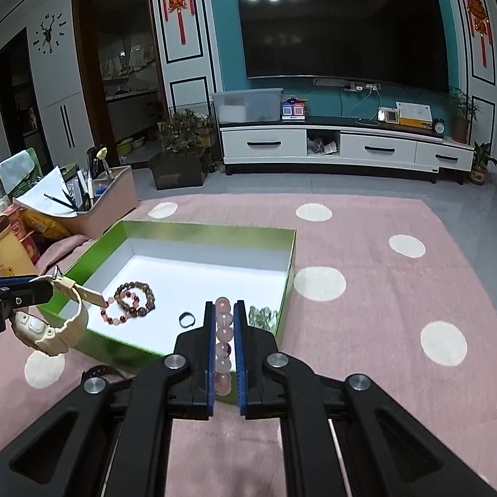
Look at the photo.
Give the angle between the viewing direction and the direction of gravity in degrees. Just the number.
54

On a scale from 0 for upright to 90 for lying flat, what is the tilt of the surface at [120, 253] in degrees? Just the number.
1

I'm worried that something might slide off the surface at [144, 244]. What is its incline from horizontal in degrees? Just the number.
89

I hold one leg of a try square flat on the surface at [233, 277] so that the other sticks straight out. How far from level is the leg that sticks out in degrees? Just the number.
88

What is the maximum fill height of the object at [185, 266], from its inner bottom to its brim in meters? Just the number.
0.069

